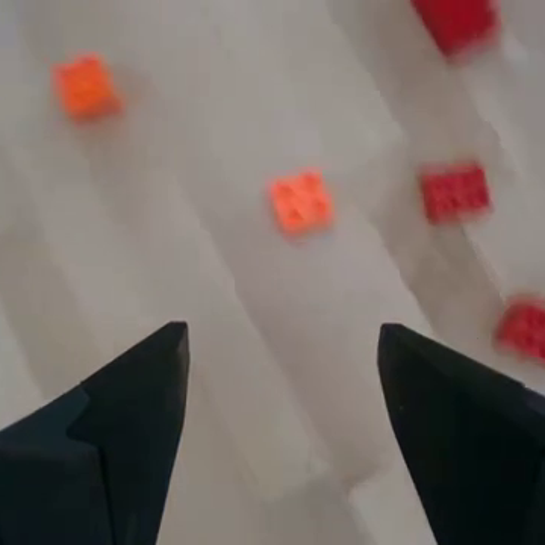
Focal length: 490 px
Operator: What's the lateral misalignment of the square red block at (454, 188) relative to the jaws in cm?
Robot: 12.3 right
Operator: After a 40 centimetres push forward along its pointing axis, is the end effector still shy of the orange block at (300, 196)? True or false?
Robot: False
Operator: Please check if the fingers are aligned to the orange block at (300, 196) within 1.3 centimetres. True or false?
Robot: False
